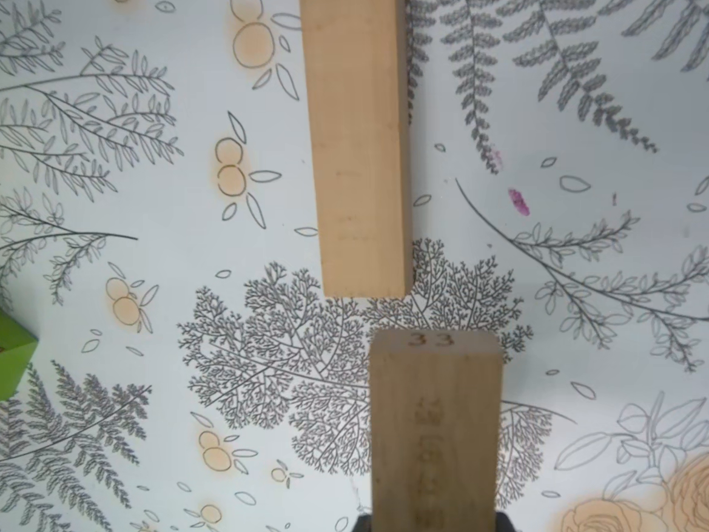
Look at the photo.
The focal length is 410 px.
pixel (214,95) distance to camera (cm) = 14.0
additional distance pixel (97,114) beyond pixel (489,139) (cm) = 3.8
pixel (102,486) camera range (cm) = 18.1
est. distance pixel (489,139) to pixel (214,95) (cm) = 8.6
